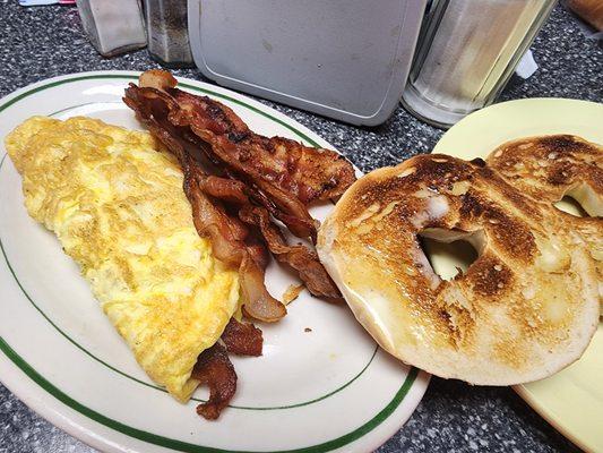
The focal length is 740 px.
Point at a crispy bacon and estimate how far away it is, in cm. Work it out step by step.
Position in the image: (213, 215)
Opposite edges: (134, 91), (276, 319)
Size in the image = √((276 - 134)² + (319 - 91)²) = 269 px
Physical size ≈ 11.7 cm
Depth = focal length × physical size / size in the image = 740 × 11.7 / 269 = 32.2 cm
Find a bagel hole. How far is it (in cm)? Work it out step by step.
Position in the image: (450, 250)
Opposite edges: (421, 247), (479, 253)
Size in the image = √((479 - 421)² + (253 - 247)²) = 58 px
Physical size ≈ 2.7 cm
Depth = focal length × physical size / size in the image = 740 × 2.7 / 58 = 34.4 cm
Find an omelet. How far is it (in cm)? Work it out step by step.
Position in the image: (128, 239)
Opposite edges: (44, 117), (196, 386)
Size in the image = √((196 - 44)² + (386 - 117)²) = 309 px
Physical size ≈ 13.0 cm
Depth = focal length × physical size / size in the image = 740 × 13.0 / 309 = 31.1 cm
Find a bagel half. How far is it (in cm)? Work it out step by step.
Position in the image: (479, 304)
Opposite edges: (336, 208), (589, 338)
Size in the image = √((589 - 336)² + (338 - 208)²) = 284 px
Physical size ≈ 12.5 cm
Depth = focal length × physical size / size in the image = 740 × 12.5 / 284 = 32.6 cm
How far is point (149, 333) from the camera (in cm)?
29.0
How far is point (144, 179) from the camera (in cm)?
33.0
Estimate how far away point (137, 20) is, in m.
0.43
